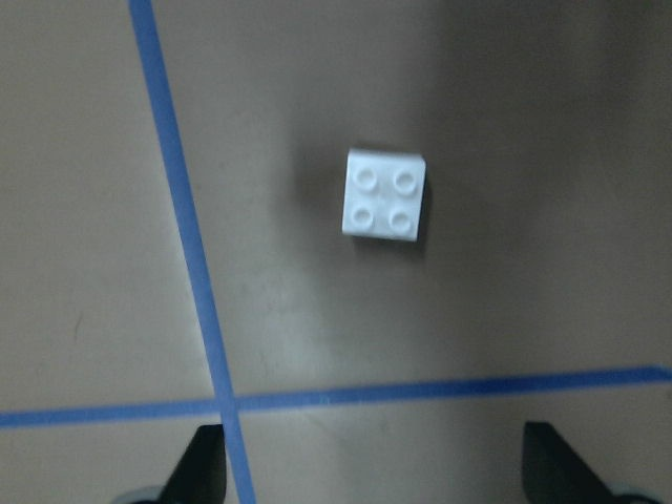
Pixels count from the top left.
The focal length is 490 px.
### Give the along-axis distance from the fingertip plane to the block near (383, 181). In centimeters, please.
Roughly 5.4 cm

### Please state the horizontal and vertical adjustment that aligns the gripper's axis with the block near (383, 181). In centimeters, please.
0.6 cm to the right / 8.3 cm up

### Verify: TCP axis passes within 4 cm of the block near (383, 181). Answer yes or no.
No

